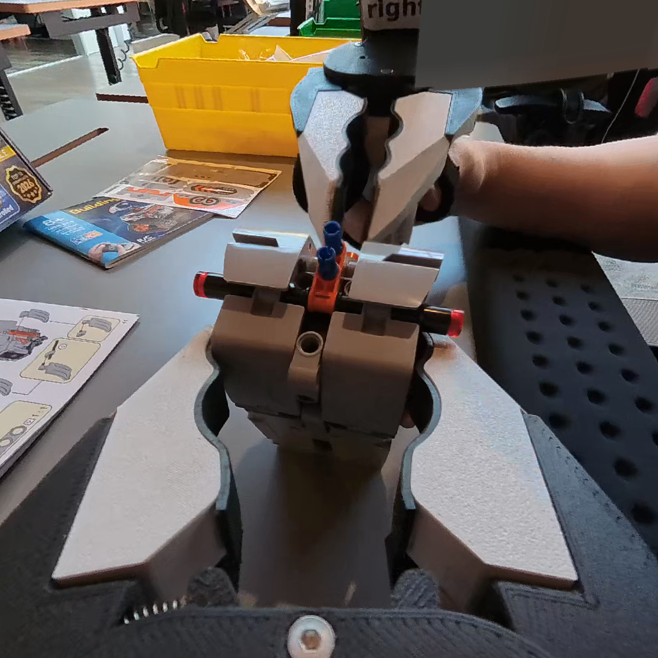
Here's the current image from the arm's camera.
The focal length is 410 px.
Depth check: is pixel (x=538, y=560) in front of pixel (x=119, y=188) from the camera's point of view? Return a boolean.
Answer: True
Looking from the camera, how much further away is pixel (x=337, y=214) than pixel (x=16, y=517) in centimeters? Just the number.
Answer: 9.2
From this vantage point, how far off is pixel (x=423, y=227) in centimeters? Just the number.
Answer: 40.1
Depth of pixel (x=62, y=50) from the viewer in centimeters? Just the number.
Answer: 518.2
From the camera, how far is pixel (x=371, y=216) in centimeters? Just the number.
Answer: 15.8
From pixel (x=423, y=227), how far is pixel (x=16, y=517) in centimeters? Just the number.
Answer: 38.6
I need the actual distance from pixel (x=538, y=560) to pixel (x=337, y=214), not the on-screen one. [centimeters] Just the number.
Answer: 12.9
How much distance lies between pixel (x=119, y=188) and pixel (x=62, y=50), point to point in centimeters? Just the number.
Answer: 646.6
